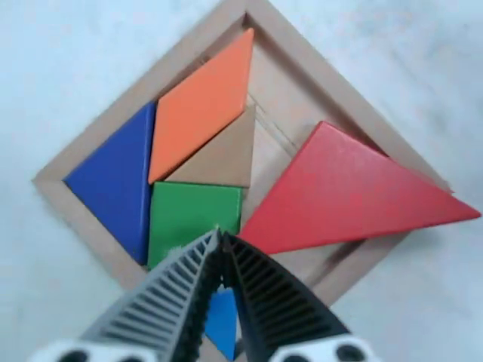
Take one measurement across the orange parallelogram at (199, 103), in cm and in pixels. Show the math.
Physical size ≈ 2.5 cm
Opposite edges: (181, 81), (220, 130)
Apparent size = √((220 - 181)² + (130 - 81)²) = 63 px
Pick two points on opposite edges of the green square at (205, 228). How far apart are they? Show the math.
Physical size ≈ 3.4 cm
Opposite edges: (150, 225), (238, 231)
Apparent size = √((238 - 150)² + (231 - 225)²) = 88 px
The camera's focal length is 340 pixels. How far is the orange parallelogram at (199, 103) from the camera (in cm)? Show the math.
Distance = focal length · physical size / apparent size = 340 · 2.5 / 63 = 13.5 cm
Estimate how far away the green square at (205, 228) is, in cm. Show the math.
Distance = focal length · physical size / apparent size = 340 · 3.4 / 88 = 13.1 cm
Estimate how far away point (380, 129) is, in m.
0.13
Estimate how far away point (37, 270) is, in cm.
14.7
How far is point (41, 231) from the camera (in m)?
0.15
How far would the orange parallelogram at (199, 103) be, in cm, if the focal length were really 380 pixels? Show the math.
Distance = focal length · physical size / apparent size = 380 · 2.5 / 63 = 15.1 cm
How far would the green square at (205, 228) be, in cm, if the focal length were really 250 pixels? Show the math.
Distance = focal length · physical size / apparent size = 250 · 3.4 / 88 = 9.7 cm
